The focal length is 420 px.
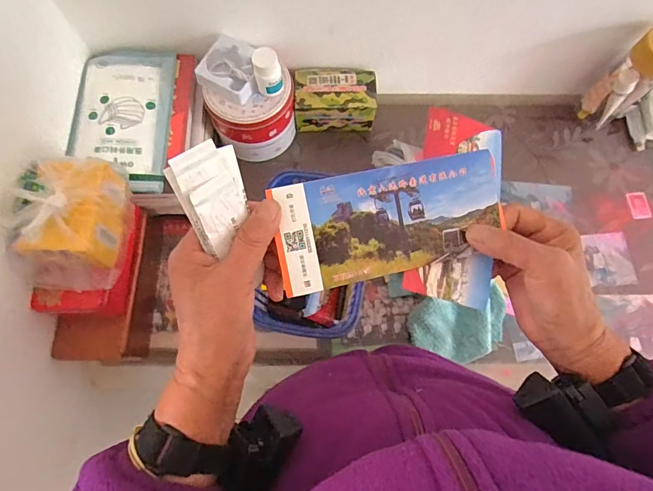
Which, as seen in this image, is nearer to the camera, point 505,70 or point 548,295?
point 548,295

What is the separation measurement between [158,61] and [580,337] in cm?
65.7

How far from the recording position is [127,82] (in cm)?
62.3

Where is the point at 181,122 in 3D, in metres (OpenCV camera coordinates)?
(-0.212, -0.180, 0.616)

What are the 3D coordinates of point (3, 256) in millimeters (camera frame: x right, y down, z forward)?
(-366, 13, 478)

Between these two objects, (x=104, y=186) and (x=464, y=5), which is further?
(x=464, y=5)

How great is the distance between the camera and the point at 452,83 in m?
0.857

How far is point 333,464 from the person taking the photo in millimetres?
278

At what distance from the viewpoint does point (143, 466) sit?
0.255 m

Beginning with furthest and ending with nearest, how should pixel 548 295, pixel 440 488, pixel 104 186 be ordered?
pixel 104 186 > pixel 548 295 > pixel 440 488

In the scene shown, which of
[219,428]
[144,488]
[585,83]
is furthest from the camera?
[585,83]

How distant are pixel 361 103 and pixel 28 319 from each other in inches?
21.57

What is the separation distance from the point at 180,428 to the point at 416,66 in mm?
822

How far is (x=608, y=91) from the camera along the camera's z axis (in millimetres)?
674

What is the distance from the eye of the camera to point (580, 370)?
0.308m

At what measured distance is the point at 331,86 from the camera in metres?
0.678

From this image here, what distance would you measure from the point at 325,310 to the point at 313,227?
325mm

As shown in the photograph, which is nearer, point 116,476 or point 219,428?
point 116,476

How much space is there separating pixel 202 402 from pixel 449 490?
0.497 feet

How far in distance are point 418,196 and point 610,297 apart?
0.541 m

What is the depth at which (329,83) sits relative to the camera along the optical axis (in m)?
0.680

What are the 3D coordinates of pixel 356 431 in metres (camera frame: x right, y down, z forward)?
(0.021, 0.130, 0.297)

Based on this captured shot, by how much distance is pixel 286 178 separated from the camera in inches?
23.66
